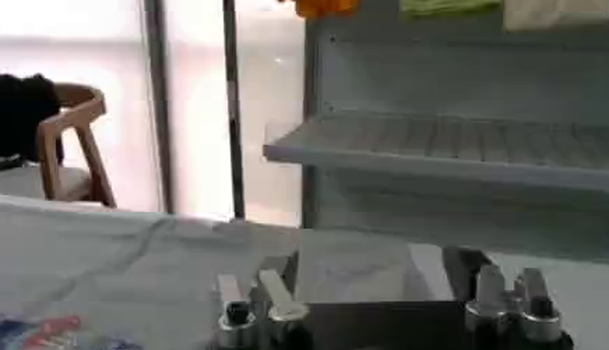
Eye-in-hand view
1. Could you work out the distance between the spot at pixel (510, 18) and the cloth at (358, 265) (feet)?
2.0
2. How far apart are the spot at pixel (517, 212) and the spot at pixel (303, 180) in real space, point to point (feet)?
2.0
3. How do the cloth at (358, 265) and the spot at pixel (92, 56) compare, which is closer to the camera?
cloth at (358, 265)
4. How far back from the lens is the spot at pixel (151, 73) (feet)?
5.9
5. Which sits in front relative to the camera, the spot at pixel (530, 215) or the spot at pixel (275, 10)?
spot at pixel (530, 215)
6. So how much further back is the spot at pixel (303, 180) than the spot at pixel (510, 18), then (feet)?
2.0
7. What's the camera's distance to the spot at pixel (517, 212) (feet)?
4.0
